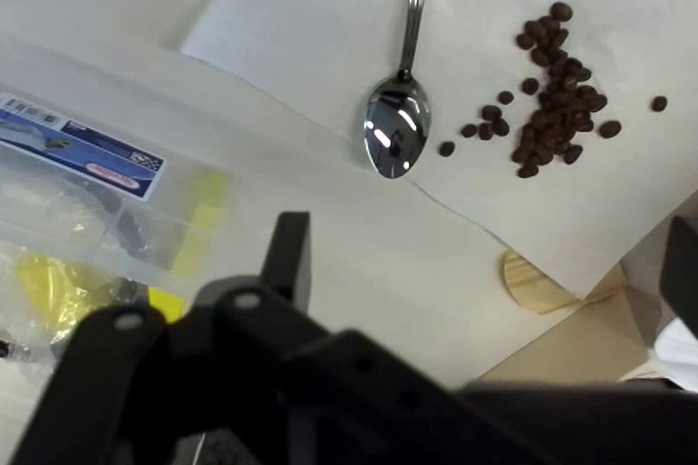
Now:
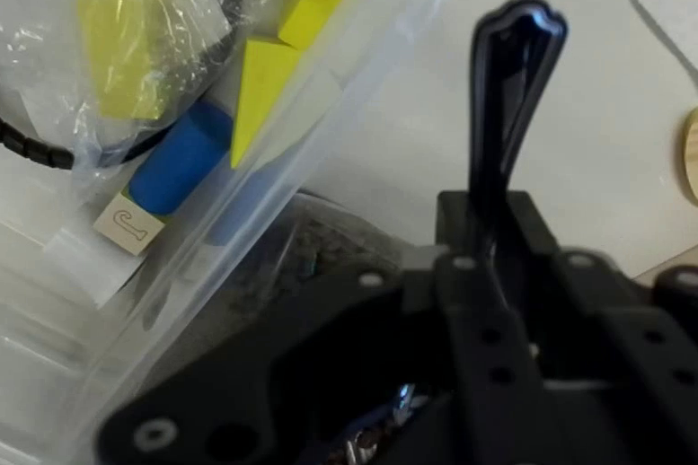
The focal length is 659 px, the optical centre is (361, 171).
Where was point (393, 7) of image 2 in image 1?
[252, 222]
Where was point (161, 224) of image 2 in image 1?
hidden
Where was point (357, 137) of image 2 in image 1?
hidden
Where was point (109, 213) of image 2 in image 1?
hidden
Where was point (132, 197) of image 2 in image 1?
hidden
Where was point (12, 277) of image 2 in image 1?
[24, 428]
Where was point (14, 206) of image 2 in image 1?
[11, 383]
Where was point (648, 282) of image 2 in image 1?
[507, 367]
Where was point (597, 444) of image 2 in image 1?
on the gripper
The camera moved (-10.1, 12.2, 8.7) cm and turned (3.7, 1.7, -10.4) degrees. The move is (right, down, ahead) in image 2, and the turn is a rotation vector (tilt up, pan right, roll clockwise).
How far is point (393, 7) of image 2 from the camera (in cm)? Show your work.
Match in image 1: (252, 222)
Lens distortion: small
With the camera's turn undone = (252, 222) rotated by (-3.7, -1.7, 10.4) degrees = (220, 243)
Parallax in y = 243 - 7 = 236 px
Pixels from centre = 243 - 171 = 72 px
Depth = (focal length * move down - pixels from centre * move ahead) / parallax = (659 * 12.2 - 72 * 8.7) / 236 = (8039.8 - 626.4) / 236 = 7413.4 / 236 = 31.4 cm
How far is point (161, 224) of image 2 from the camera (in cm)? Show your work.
Match in image 1: hidden, so can't triangulate
Depth ~ 35.8 cm
